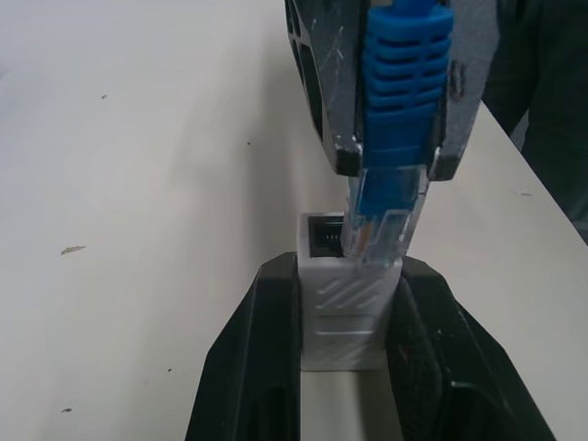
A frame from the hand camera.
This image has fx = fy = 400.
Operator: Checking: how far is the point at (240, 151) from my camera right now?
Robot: 16.8 cm
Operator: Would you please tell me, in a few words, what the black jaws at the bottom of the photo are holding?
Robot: A white, box-shaped connector
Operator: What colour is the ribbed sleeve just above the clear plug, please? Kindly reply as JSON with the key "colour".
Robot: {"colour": "blue"}
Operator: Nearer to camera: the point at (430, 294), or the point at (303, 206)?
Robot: the point at (430, 294)
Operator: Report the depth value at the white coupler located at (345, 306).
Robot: 8.0 cm
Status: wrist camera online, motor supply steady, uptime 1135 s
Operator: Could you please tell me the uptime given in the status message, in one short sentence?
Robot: The uptime is 1135 s.
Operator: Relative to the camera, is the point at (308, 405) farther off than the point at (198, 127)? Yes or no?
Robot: no
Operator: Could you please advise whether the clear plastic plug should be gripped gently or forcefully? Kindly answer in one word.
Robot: Gently
